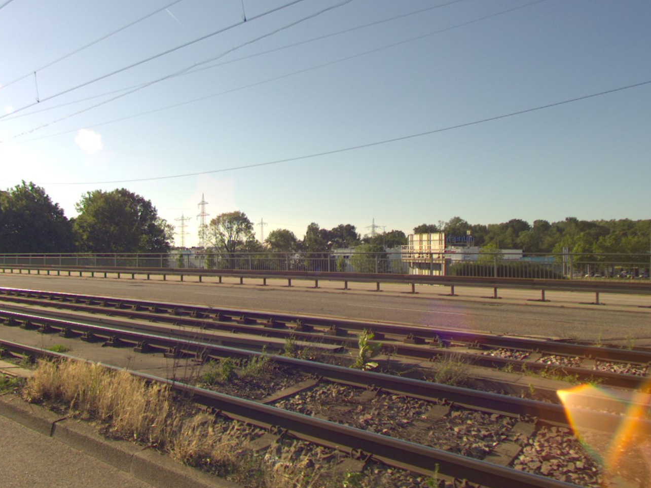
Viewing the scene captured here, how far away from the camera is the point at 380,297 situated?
17.4 metres

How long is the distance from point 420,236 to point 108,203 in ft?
174

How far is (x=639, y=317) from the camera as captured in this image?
12348 millimetres

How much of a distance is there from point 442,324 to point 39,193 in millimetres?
59403

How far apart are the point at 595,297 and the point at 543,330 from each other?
7.98 metres

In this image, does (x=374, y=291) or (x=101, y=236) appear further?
(x=101, y=236)

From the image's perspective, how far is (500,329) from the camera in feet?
32.0

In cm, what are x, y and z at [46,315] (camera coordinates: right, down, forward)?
(-576, 145, 987)

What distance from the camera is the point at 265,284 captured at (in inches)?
908

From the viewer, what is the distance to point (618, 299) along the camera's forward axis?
53.2ft

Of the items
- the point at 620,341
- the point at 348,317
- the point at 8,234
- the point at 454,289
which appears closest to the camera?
the point at 620,341

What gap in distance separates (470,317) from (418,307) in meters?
1.93

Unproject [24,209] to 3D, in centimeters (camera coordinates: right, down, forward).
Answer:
(-3290, -363, 5190)

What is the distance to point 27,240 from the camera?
50.1 m

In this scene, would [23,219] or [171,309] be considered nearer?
[171,309]

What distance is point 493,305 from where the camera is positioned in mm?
14956

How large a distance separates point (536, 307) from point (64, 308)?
1225 cm

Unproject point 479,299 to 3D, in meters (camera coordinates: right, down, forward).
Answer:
(4.62, 1.63, 16.11)

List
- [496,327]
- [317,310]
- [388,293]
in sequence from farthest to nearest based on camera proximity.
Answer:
[388,293] > [317,310] > [496,327]

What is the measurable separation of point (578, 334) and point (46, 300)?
43.3 ft

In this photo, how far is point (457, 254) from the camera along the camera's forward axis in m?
20.4

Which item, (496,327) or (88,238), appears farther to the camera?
(88,238)

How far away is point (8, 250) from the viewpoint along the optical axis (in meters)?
48.0
